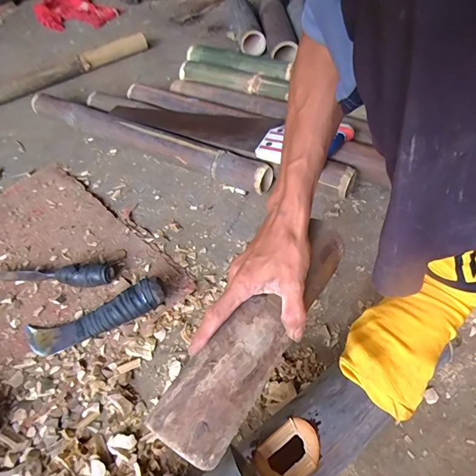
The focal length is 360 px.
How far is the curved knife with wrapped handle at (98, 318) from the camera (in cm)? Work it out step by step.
Opposite edges: (29, 345), (163, 290)
Real span ~ 21.1 cm
Apparent span = sqrt((163 - 29)**2 + (345 - 290)**2) = 145 px
Distance from the camera = focal length * real span / apparent span = 360 * 21.1 / 145 = 52.4 cm
